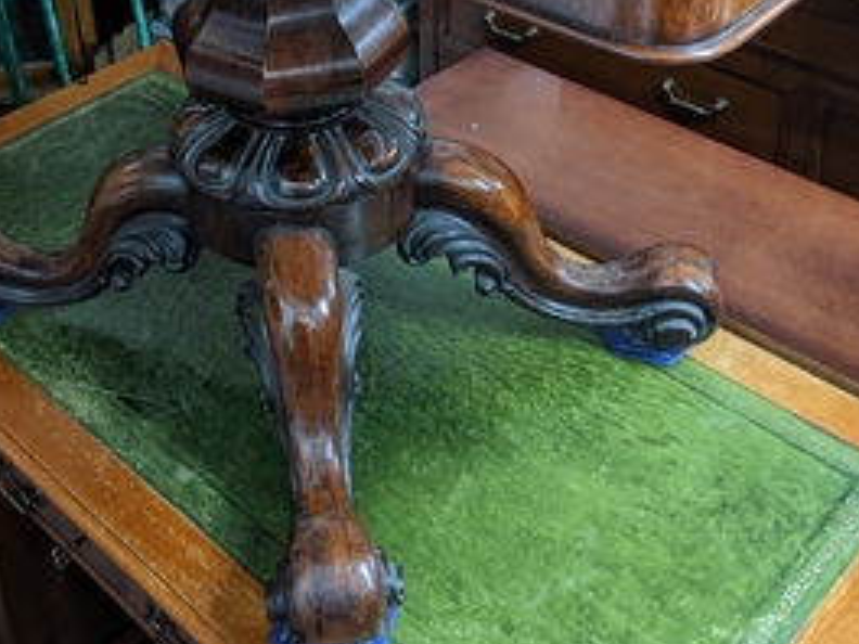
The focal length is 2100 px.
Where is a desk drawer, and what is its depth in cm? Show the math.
Position in the image: (639, 82)
Edges: (444, 21), (782, 118)
Span in pixels = sqrt((782 - 444)^2 + (118 - 21)^2) = 352 px
Physical span: about 37.3 cm
Depth = focal length * physical span / span in pixels = 2100 * 37.3 / 352 = 222.5 cm
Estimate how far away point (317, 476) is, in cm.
140.4
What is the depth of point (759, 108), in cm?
216.6
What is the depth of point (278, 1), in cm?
146.4
